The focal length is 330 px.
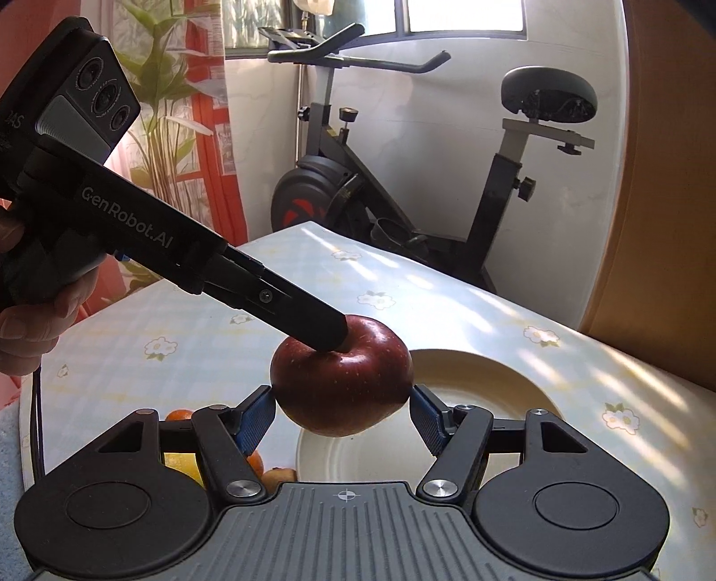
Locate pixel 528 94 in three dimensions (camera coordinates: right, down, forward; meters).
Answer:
(0.325, -0.386, 0.426)

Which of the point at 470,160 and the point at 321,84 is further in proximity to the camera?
the point at 470,160

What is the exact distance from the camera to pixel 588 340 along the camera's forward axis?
318 millimetres

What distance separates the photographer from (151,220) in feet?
0.258

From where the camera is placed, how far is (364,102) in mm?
1064

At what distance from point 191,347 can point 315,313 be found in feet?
0.952

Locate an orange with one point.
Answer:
[178,416]

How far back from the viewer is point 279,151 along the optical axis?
1255mm

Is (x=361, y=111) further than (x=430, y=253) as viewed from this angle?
Yes

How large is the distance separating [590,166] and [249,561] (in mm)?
1032

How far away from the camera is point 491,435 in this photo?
0.084 meters

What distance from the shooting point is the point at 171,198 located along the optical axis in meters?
0.732

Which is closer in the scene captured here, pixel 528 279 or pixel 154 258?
pixel 154 258

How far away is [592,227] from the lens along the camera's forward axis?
2.421 feet

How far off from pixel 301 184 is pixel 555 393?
3.259 ft

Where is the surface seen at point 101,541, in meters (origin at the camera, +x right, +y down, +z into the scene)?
(-0.042, 0.039, 0.035)

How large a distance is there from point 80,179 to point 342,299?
0.356 m

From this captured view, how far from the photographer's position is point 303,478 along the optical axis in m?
0.192
